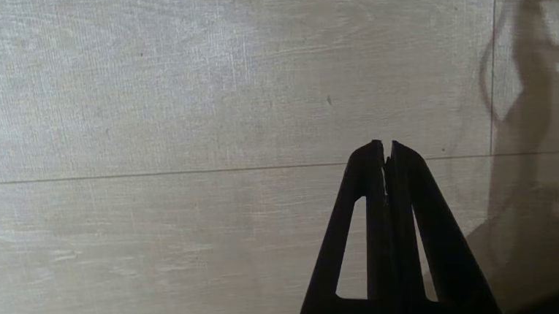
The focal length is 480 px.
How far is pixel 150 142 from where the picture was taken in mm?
504

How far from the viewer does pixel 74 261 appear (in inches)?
21.80

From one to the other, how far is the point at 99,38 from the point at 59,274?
26.7 centimetres

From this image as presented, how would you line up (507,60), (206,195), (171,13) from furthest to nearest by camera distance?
1. (206,195)
2. (171,13)
3. (507,60)

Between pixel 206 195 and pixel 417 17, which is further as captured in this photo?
pixel 206 195

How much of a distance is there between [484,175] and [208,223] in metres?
0.293

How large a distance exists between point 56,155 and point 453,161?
16.02 inches

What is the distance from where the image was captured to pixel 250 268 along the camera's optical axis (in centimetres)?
52.5

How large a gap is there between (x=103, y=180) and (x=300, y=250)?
0.219 metres

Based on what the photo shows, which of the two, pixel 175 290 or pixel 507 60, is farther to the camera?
pixel 175 290

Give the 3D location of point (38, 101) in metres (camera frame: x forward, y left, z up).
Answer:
(0.511, 0.236, 0.054)

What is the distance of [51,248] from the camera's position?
0.554m

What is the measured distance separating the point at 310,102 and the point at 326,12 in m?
0.085

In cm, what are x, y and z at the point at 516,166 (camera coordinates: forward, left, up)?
(45.5, -24.1, -0.9)

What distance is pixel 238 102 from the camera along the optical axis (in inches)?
18.89

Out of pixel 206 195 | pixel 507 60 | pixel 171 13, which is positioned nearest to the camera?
pixel 507 60

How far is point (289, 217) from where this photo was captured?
0.503 m

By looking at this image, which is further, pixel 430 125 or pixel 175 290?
pixel 175 290

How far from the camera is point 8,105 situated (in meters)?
0.516

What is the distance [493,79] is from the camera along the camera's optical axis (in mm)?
437

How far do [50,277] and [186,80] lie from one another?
0.918ft

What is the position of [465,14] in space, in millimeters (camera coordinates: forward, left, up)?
(426, -173, 133)

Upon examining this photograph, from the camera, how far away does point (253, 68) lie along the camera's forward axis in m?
0.469
